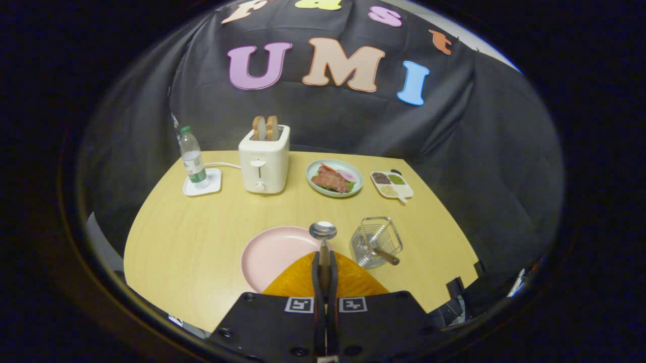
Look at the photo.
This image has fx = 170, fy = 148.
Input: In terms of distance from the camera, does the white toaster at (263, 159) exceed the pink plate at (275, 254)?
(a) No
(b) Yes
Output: (b)
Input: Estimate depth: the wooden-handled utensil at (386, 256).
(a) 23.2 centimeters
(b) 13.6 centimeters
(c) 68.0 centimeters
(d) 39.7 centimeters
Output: (a)
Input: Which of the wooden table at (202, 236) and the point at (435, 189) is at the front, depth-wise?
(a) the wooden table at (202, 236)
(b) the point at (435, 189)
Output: (a)
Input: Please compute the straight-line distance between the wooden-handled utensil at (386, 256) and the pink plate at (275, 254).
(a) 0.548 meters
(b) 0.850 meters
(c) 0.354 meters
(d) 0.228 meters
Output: (d)
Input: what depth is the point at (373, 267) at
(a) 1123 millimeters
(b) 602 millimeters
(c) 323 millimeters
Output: (c)
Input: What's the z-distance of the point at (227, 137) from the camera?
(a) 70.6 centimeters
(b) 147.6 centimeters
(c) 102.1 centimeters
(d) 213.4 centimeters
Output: (a)
